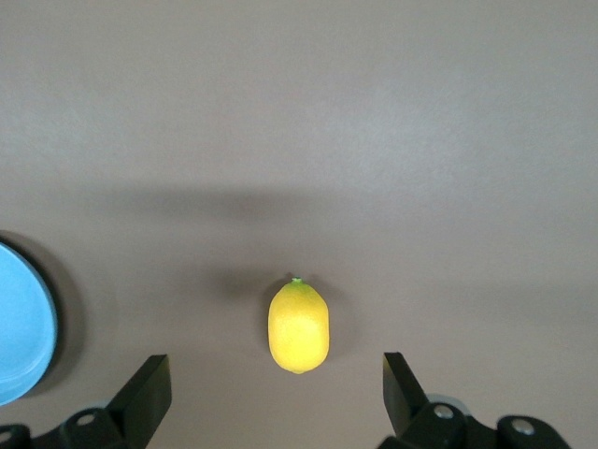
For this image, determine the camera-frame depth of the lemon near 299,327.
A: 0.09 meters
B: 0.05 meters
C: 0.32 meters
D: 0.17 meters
C
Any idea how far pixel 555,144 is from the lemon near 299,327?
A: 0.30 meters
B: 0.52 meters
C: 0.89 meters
A
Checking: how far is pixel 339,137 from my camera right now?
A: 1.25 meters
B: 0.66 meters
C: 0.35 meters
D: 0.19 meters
C
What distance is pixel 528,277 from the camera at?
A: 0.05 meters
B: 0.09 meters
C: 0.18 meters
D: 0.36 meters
D
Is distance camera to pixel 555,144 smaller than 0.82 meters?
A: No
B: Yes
B
